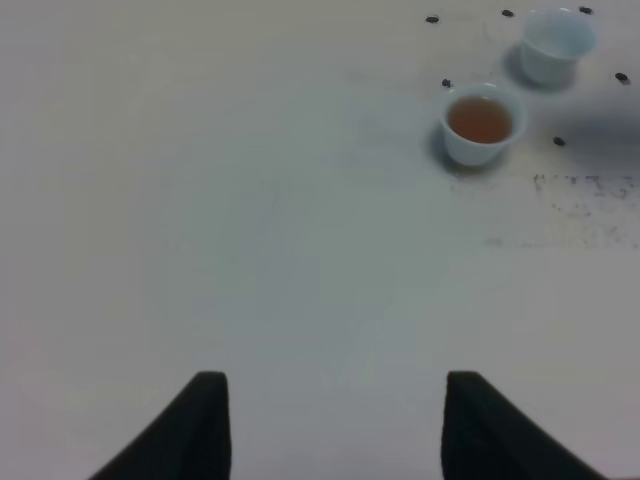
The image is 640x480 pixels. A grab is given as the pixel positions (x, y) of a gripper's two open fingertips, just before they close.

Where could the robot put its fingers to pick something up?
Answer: [[416, 129], [530, 161]]

